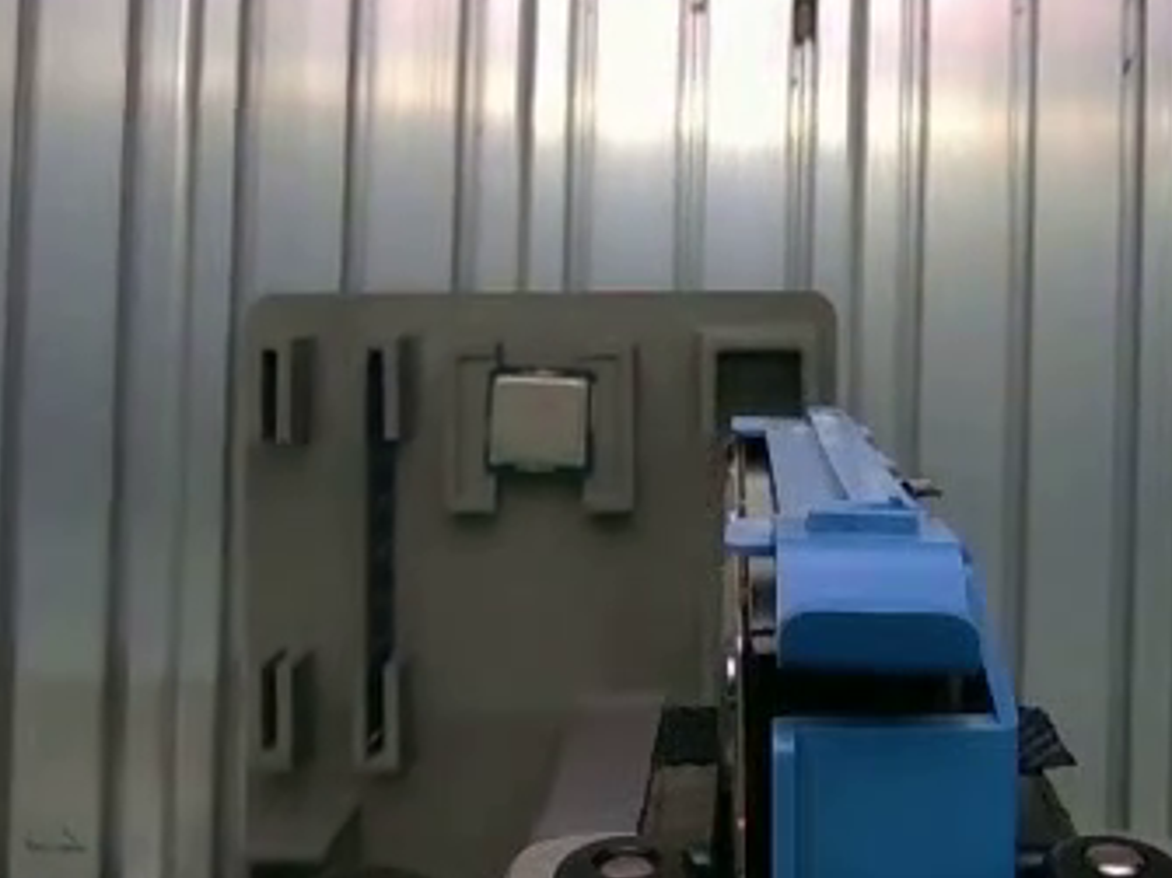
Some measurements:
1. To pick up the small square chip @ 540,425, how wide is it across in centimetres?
about 3.5 centimetres
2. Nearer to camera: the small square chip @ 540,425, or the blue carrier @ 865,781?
the blue carrier
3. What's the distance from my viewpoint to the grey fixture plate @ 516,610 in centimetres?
about 48.6 centimetres
